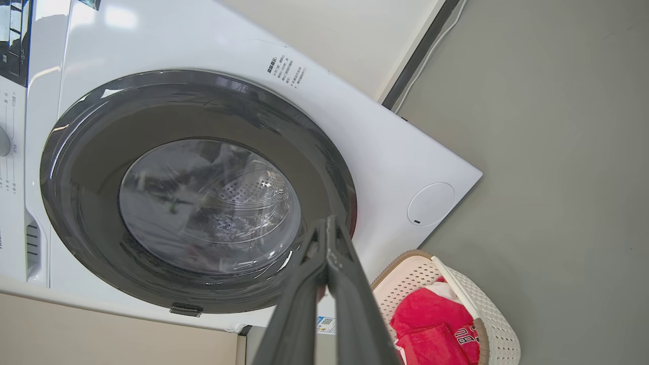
the spot at (468, 37) rearward offset from the spot at (547, 13): 235 mm
the spot at (62, 42) distance to camera: 305 mm
the spot at (598, 309) z distance from camera: 330 mm
measured depth of the spot at (230, 174): 451 mm
the spot at (340, 157)-the spot at (206, 42) closer to camera: the spot at (206, 42)
